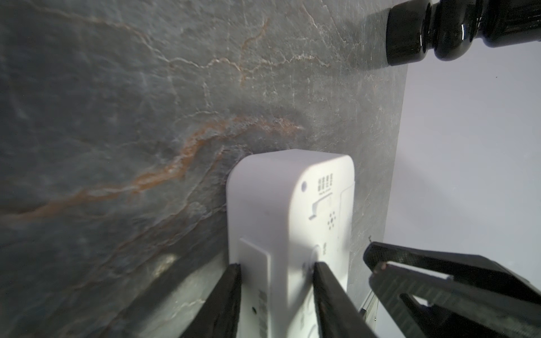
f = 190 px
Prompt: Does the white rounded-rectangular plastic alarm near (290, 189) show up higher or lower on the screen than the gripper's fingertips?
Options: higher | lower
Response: higher

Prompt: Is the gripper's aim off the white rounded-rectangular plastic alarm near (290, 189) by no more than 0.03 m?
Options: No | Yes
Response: No

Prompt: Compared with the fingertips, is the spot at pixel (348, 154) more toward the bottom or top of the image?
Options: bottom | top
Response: top

